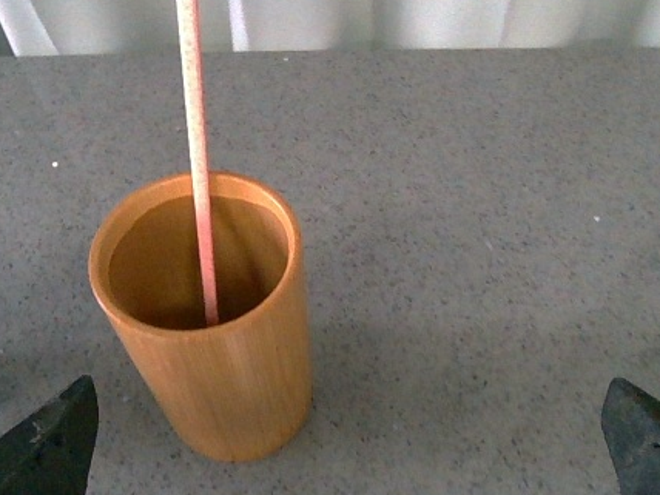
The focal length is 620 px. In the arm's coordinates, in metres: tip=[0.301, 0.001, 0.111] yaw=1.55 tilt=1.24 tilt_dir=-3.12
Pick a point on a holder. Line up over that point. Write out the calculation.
Holder: pixel (219, 373)
Spot straight below the gripper: below the image
Error right in the image ≈ -0.045 m
Error up in the image ≈ 0.067 m
Image right, in the arm's axes = (cos(yaw), sin(yaw)) = (cos(1.55), sin(1.55)) = (0.021, 1.000)
Image up, in the arm's axes = (-sin(yaw), cos(yaw)) = (-1.000, 0.021)
Move = error right × image right + error up × image up = -0.045 × (0.021, 1.000) + 0.067 × (-1.000, 0.021) = (-0.068, -0.044) m
Goal = tip + move = (0.301, 0.001) + (-0.068, -0.044) = (0.233, -0.043) m
Distance to move = √((-0.068)² + (-0.044)²) = 0.081 m
Already lined up (within 0.02 m)? 0.081 ≥ 0.02, so no
